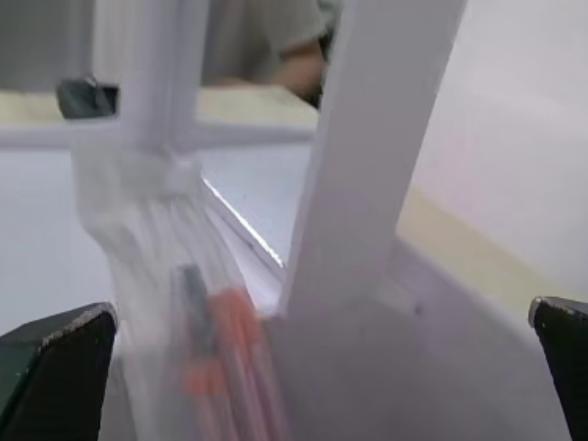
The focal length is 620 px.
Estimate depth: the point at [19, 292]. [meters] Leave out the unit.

0.179

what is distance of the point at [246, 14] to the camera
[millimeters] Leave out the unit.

1014

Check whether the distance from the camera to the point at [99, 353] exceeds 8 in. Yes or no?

No.

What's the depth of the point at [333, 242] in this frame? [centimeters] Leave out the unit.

18.1

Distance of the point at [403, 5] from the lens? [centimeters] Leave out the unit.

15.2

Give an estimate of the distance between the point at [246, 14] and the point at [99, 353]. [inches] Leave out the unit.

38.9

